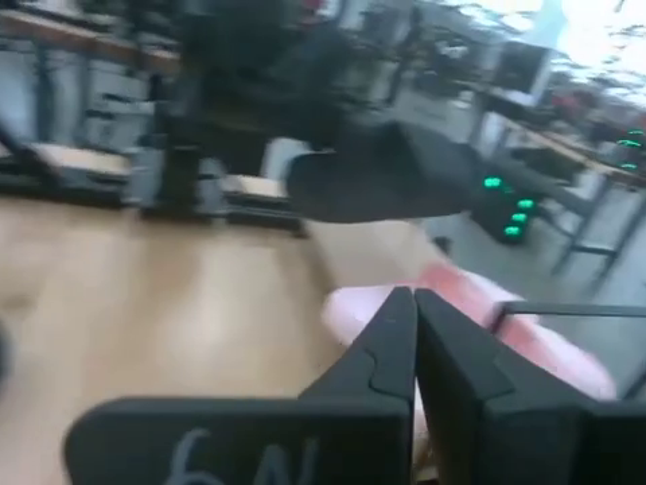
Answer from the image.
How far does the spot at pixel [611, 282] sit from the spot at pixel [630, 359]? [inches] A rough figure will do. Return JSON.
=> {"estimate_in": 46}
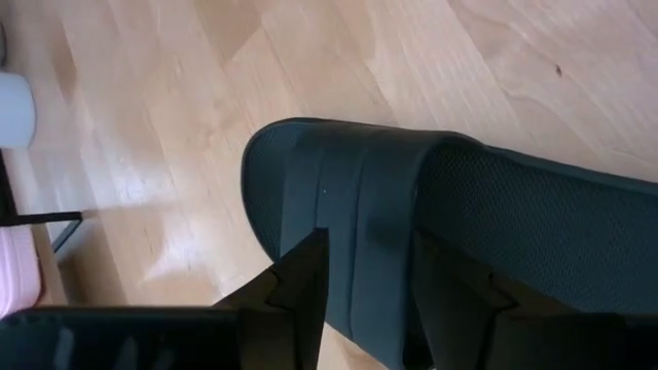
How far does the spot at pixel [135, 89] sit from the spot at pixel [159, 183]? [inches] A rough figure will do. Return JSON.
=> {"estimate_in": 4}
